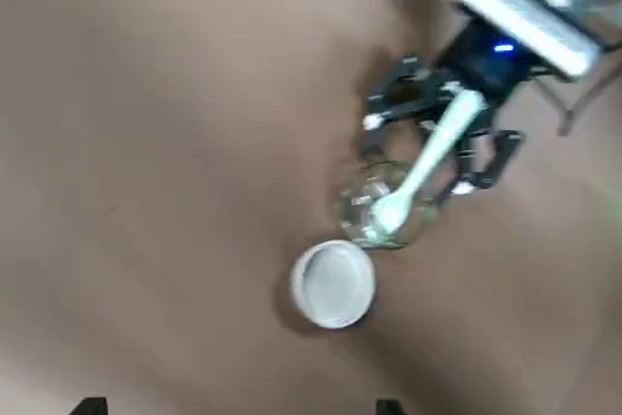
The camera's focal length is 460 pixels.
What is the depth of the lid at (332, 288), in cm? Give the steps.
Actual size ≈ 8.7 cm
Edges: (332, 239), (332, 330)
Size in pixels = 330 − 239 = 91 px
Distance from the camera = focal length × actual size ÷ size in pixels = 460 × 8.7 ÷ 91 = 44.0 cm
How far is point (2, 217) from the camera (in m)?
0.349
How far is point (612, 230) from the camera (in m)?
0.628
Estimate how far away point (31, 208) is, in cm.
35.6
